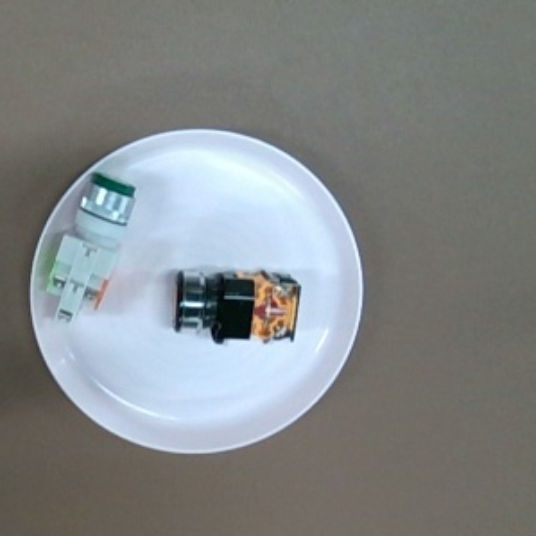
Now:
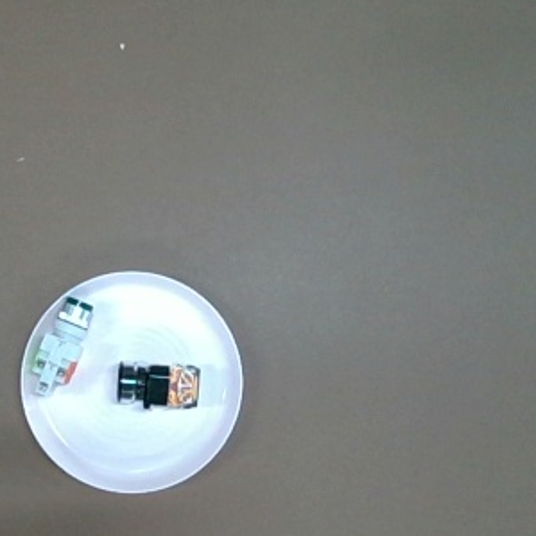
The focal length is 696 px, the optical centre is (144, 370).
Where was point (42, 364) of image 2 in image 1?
[61, 284]
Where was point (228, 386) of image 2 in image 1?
[340, 301]
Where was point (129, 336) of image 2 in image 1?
[192, 228]
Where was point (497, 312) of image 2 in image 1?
out of view
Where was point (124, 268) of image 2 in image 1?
[183, 121]
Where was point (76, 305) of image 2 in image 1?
[108, 189]
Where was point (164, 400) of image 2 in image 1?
[245, 333]
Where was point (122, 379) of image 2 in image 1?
[183, 300]
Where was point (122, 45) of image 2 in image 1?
out of view
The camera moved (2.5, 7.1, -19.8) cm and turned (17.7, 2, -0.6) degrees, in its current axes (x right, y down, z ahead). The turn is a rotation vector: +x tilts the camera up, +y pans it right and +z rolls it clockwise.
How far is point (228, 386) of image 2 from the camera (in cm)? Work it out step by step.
Match in image 1: (340, 301)
Lens distortion: small
Without the rotation = (340, 301) rotated by (-17.7, -2, 0.6) degrees = (317, 520)
Shift in y = 520 - 386 = 134 px
Pixels from centre = 520 - 370 = 150 px
Depth = (focal length × move down - pixels from centre × move ahead) / shift = (696 × 7.1 - 150 × (-19.8)) / 134 = (4941.6 - (-2970)) / 134 = 7911.6 / 134 = 59.0 cm
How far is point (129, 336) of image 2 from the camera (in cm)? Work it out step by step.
Match in image 1: (192, 228)
Lens distortion: small
Without the rotation = (192, 228) rotated by (-17.7, -2, 0.6) degrees = (167, 446)
Shift in y = 446 - 336 = 110 px
Pixels from centre = 446 - 370 = 76 px
Depth = (focal length × move down - pixels from centre × move ahead) / shift = (696 × 7.1 - 76 × (-19.8)) / 110 = (4941.6 - (-1504.8)) / 110 = 6446.4 / 110 = 58.6 cm
